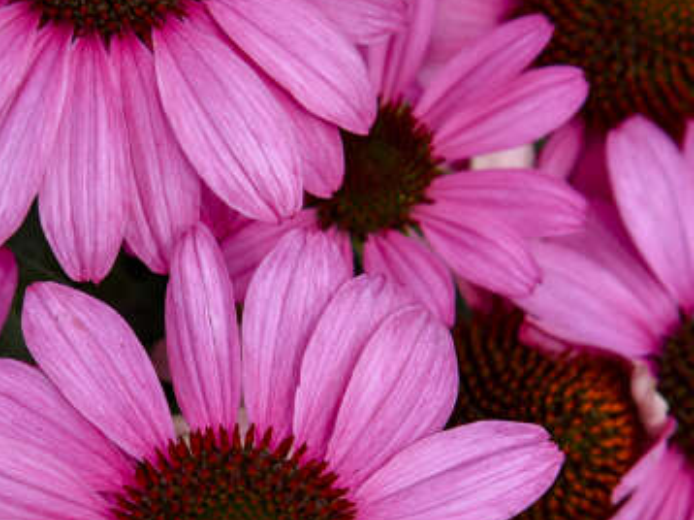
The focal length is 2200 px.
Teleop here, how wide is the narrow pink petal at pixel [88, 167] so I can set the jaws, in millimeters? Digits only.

11

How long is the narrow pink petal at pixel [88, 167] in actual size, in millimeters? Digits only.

32

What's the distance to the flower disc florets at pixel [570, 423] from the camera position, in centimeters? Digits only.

32

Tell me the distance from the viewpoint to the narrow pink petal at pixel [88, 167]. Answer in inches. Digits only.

11

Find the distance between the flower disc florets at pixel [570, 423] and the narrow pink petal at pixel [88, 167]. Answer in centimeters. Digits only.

8

